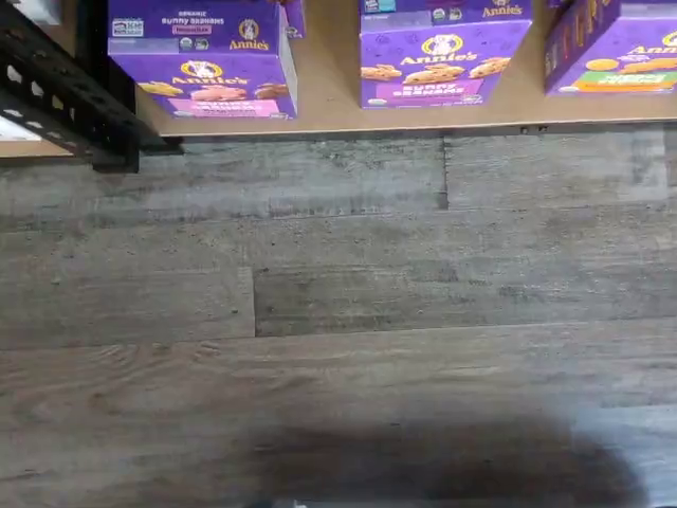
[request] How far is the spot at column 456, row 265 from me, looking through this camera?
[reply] Maybe 0.766 meters.
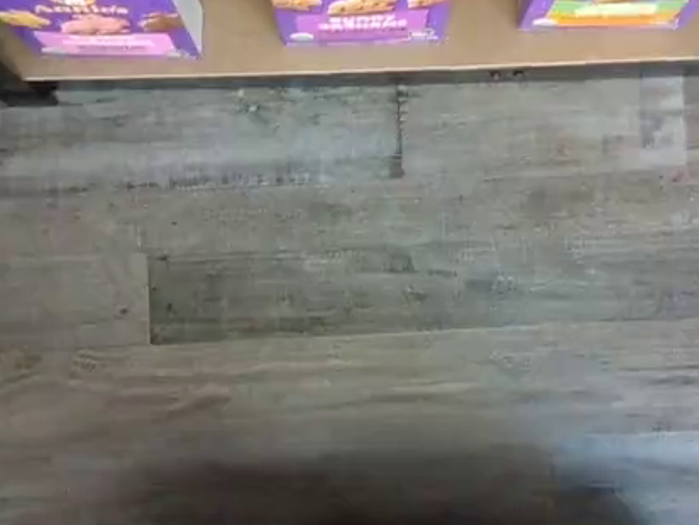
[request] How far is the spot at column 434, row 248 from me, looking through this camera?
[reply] Maybe 0.943 meters.
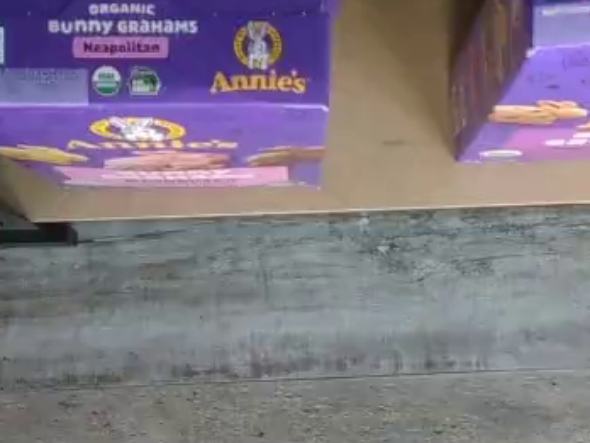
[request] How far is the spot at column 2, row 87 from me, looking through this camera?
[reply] Maybe 0.337 meters.
